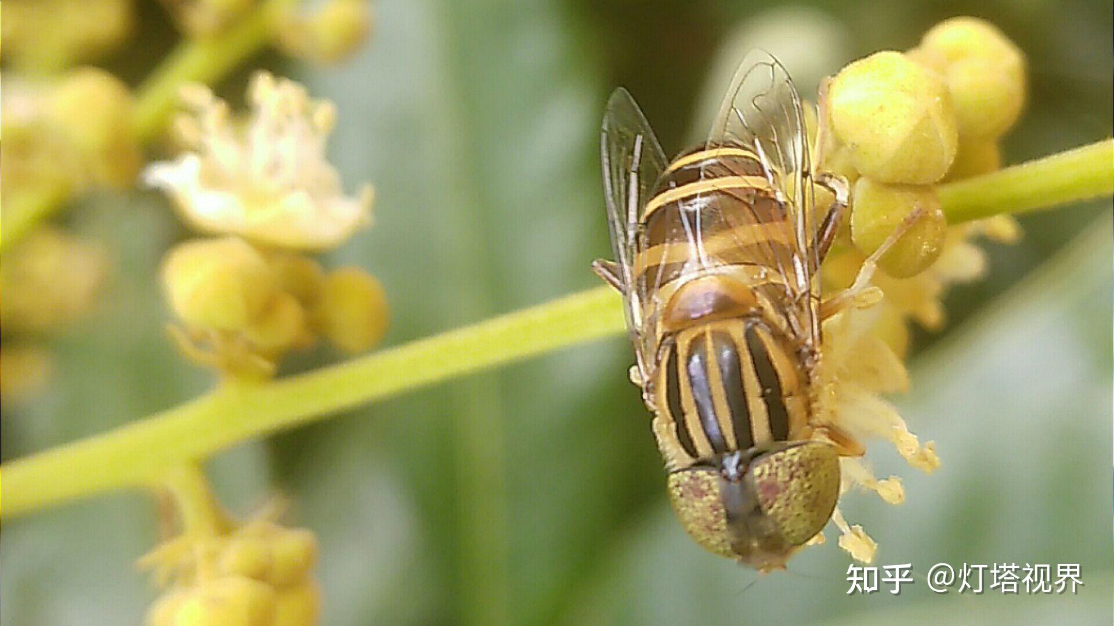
How far off is the cluster of yellow buds at (896, 183) from whoever took this picture, in cm? Round it. 4
Tell me the distance from the camera to the striped fly. (in cm) Round it. 4
